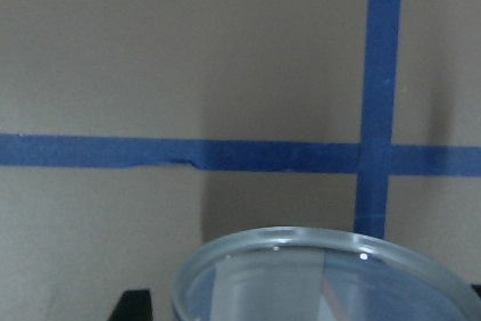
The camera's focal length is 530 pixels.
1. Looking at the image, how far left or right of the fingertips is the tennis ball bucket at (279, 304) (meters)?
0.008 to the left
